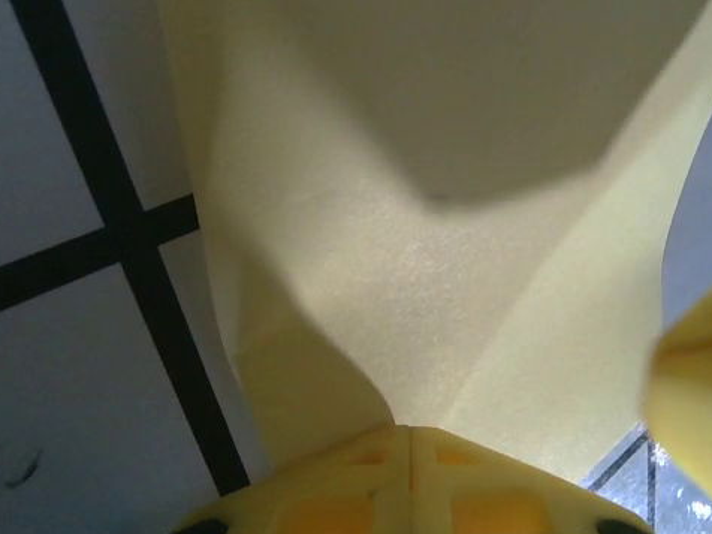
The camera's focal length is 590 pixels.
The spot at pixel x=561, y=419 — depth?
Its depth is about 13 cm.
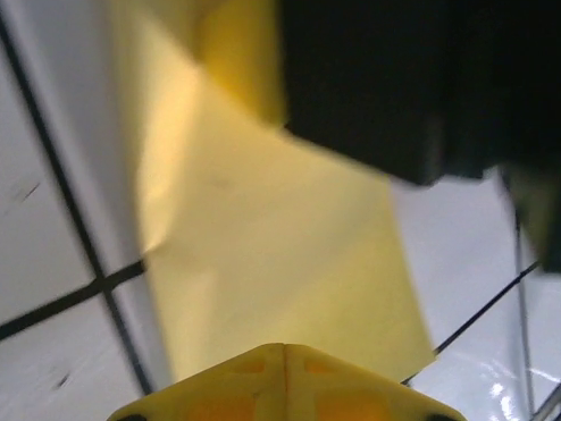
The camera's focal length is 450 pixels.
The spot at pixel x=201, y=148 — depth?
Its depth is about 13 cm.
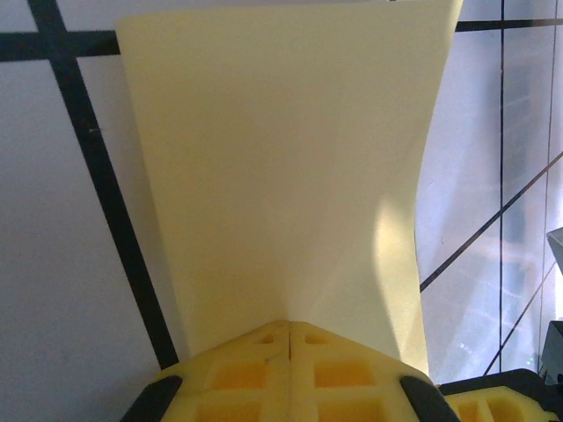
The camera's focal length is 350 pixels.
The spot at pixel x=53, y=396 — depth?
Its depth is about 6 cm.
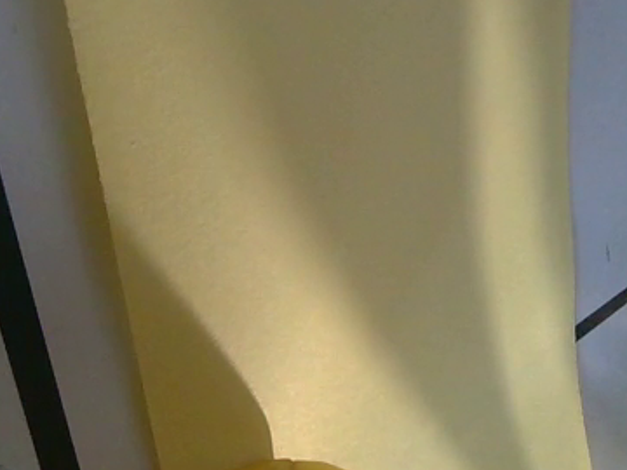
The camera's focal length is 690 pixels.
The spot at pixel x=532, y=355 — depth?
Its depth is about 14 cm.
